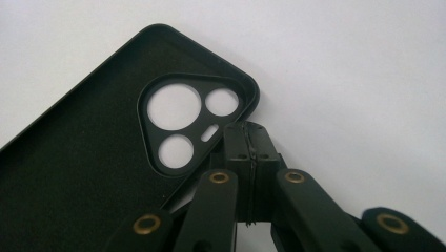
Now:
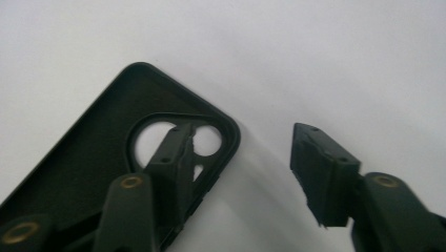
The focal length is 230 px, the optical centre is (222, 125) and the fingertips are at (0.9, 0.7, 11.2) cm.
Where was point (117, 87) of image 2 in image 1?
[133, 46]
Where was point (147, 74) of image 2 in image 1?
[167, 35]
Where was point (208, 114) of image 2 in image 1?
[227, 76]
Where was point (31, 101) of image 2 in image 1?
[41, 61]
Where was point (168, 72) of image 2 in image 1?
[187, 35]
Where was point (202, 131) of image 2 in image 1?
[218, 93]
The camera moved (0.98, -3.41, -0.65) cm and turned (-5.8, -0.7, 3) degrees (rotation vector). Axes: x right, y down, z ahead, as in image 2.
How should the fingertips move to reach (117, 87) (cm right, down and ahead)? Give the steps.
Match in image 1: (133, 46)
Lens distortion: small
Without the rotation = (133, 46) rotated by (5.8, 0.7, -3) degrees = (128, 24)
Parallax in y = 24 − 87 = -63 px
Pixels from centre = 24 − 125 = -101 px
Depth = (focal length × move down − pixels from centre × move ahead) ÷ parallax = (230 × (-3.41) − (-101) × (-0.65)) ÷ (-63) = (-784.3 − 65.65) ÷ (-63) = -849.95 ÷ (-63) = 13.5 cm
Right of the camera = (x − centre x) × depth ÷ focal length = (117 − 222) × 13.5 ÷ 230 = -6.2 cm
Down from the camera = (y − centre y) × depth ÷ focal length = (87 − 125) × 13.5 ÷ 230 = -2.2 cm
Offset = (right, down, depth) − fingertips = (-6.2, -2.2, 13.5) − (0.9, 0.7, 11.2) = (-7.1, -2.9, 2.3) cm
Between the fingers? no
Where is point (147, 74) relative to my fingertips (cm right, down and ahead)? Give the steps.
Match in image 1: (167, 35)
Lens distortion: small
Without the rotation = (167, 35) rotated by (5.8, 0.7, -3) degrees = (162, 10)
Parallax in y = 10 − 74 = -64 px
Pixels from centre = 10 − 125 = -115 px
Depth = (focal length × move down − pixels from centre × move ahead) ÷ parallax = (230 × (-3.41) − (-115) × (-0.65)) ÷ (-64) = (-784.3 − 74.75) ÷ (-64) = -859.05 ÷ (-64) = 13.4 cm
Right of the camera = (x − centre x) × depth ÷ focal length = (147 − 222) × 13.4 ÷ 230 = -4.4 cm
Down from the camera = (y − centre y) × depth ÷ focal length = (74 − 125) × 13.4 ÷ 230 = -3.0 cm
Offset = (right, down, depth) − fingertips = (-4.4, -3.0, 13.4) − (0.9, 0.7, 11.2) = (-5.3, -3.7, 2.2) cm
Between the fingers? no
